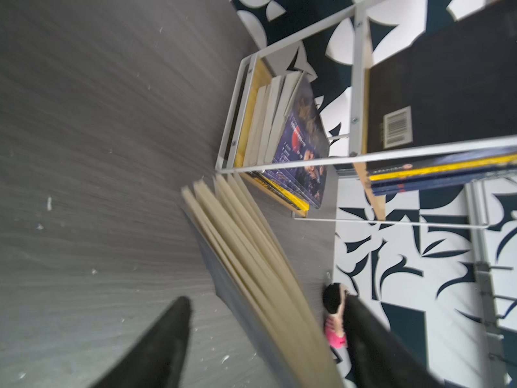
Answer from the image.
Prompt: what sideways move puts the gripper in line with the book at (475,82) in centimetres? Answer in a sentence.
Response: Measured left/right from the fingertips, the book at (475,82) sits 19.9 cm right.

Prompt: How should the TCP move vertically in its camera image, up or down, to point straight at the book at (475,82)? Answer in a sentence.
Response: Going by the hand-eye camera, the hand must shift toward the book at (475,82) up.

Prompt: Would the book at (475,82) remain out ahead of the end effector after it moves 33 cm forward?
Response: nope

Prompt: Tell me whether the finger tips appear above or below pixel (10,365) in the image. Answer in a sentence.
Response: The finger tips appear above pixel (10,365) in the image.

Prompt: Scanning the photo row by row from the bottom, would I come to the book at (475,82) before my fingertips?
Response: Nope.

